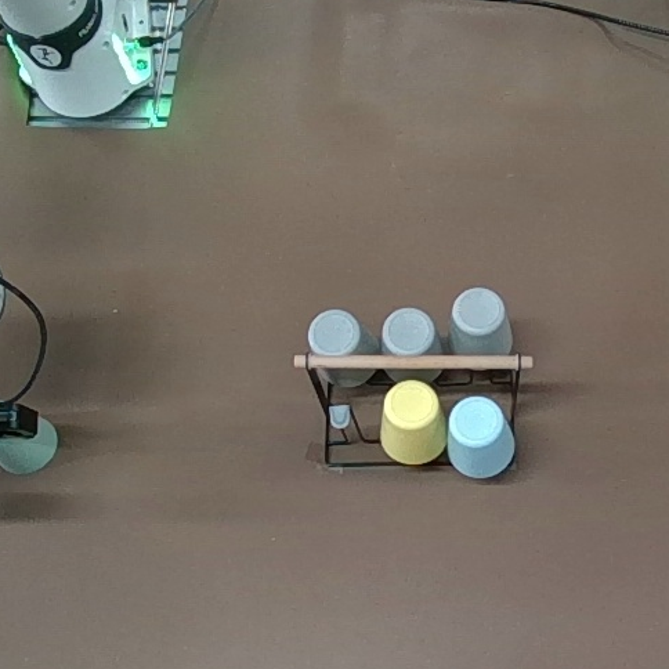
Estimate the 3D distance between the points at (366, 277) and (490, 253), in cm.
16.7
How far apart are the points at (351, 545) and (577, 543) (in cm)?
26.9
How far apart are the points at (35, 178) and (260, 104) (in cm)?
32.6
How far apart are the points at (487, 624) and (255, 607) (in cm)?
27.1
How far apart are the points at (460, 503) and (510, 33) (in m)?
0.70
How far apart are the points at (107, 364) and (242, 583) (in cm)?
34.1
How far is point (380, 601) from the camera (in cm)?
105.3
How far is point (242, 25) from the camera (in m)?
1.32
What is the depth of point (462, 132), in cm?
125.4
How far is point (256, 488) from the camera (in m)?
1.10
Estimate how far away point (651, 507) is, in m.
1.09
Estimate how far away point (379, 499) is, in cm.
109.3
